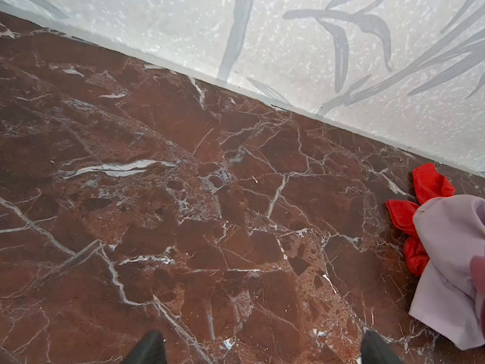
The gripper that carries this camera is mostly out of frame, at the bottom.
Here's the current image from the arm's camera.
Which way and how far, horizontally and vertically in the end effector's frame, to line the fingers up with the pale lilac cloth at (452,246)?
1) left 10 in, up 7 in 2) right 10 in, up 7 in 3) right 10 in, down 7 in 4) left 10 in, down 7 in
3
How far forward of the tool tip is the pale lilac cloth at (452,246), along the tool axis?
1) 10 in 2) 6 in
1
